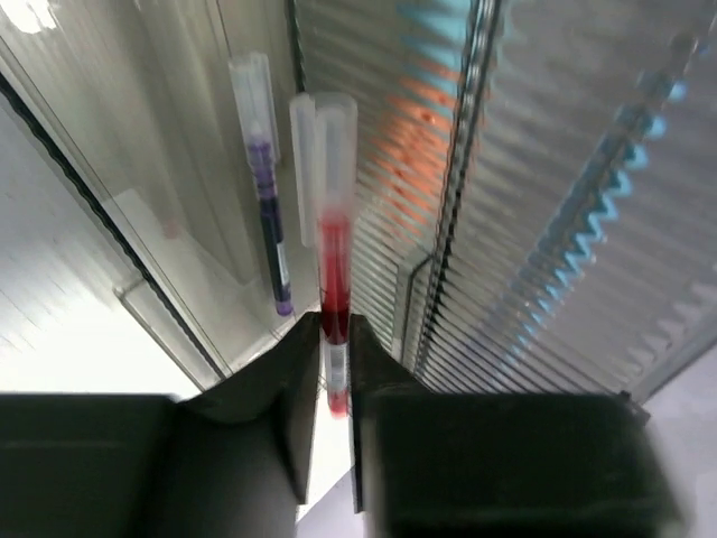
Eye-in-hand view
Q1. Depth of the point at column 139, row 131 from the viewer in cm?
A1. 15.1

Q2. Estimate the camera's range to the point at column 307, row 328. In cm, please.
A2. 12.7

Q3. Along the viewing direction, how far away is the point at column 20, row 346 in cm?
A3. 16.5

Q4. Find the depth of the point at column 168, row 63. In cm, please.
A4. 14.4

